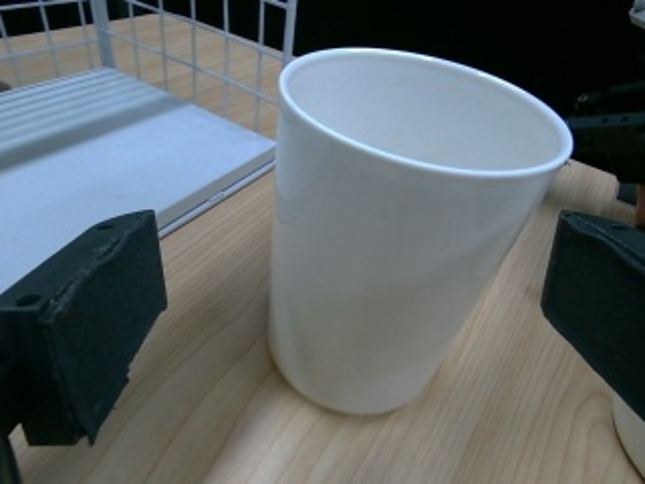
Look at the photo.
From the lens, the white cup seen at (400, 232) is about 9.8 cm away.
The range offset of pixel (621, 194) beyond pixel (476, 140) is 17.0 cm.
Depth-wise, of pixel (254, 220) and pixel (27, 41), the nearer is pixel (254, 220).
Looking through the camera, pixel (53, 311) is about 6.3 cm away.
